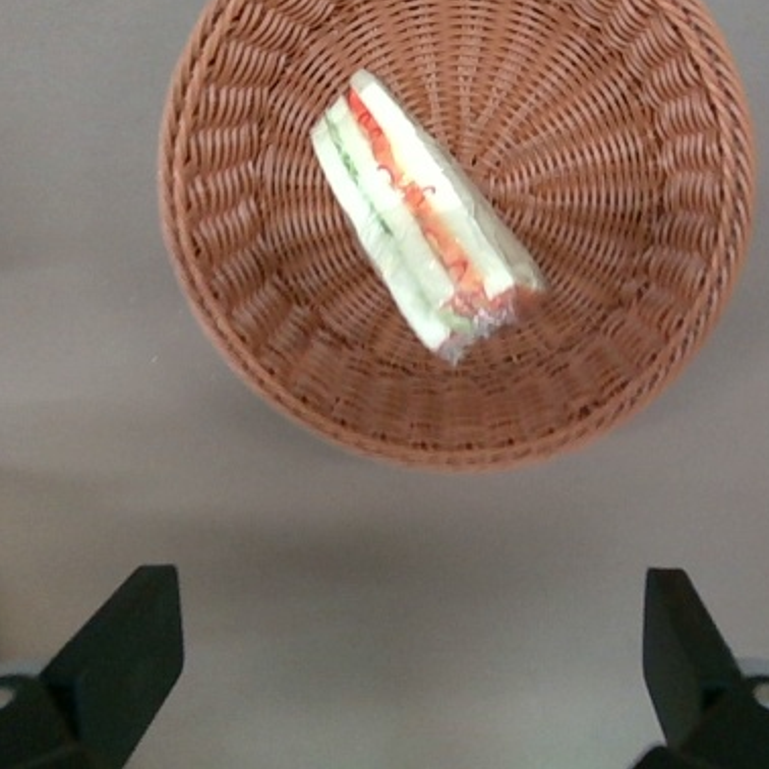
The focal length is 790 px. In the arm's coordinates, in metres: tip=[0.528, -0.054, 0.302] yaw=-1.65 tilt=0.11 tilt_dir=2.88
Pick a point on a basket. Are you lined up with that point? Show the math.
Basket: pixel (538, 35)
Spot straight below the gripper: (453, 339)
Gap right in the image: about 0.041 m
Gap up in the image: about 0.128 m
Image right, in the arm's axes = (cos(yaw), sin(yaw)) = (cos(-1.65), sin(-1.65)) = (-0.079, -0.997)
Image up, in the arm's axes = (-sin(yaw), cos(yaw)) = (0.997, -0.079)
Move = gap right * image right + gap up * image up = 0.041 * (-0.079, -0.997) + 0.128 * (0.997, -0.079) = (0.124, -0.051) m
Goal = tip + move = (0.528, -0.054) + (0.124, -0.051) = (0.652, -0.105) m
Length of the move = sqrt(0.124^2 + (-0.051)^2) = 0.134 m
Lined up (within 0.02 m)? 0.134 >= 0.02, so no
